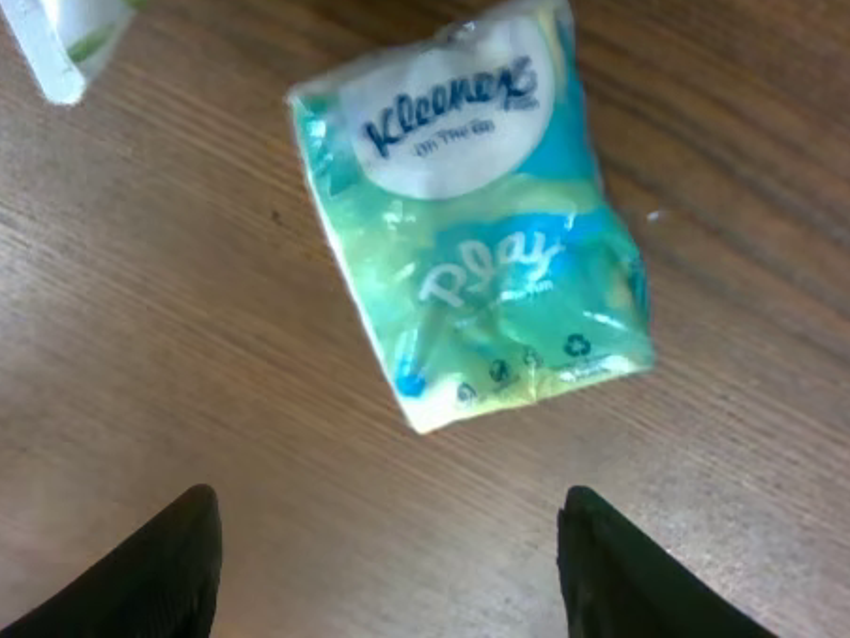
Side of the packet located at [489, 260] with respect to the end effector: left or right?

right

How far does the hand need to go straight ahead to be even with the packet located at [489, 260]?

2.9 cm

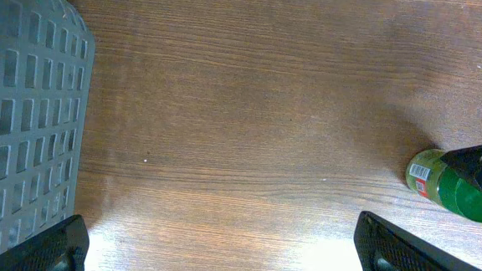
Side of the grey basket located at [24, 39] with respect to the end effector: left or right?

left

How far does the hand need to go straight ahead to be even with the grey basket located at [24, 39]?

15.3 cm

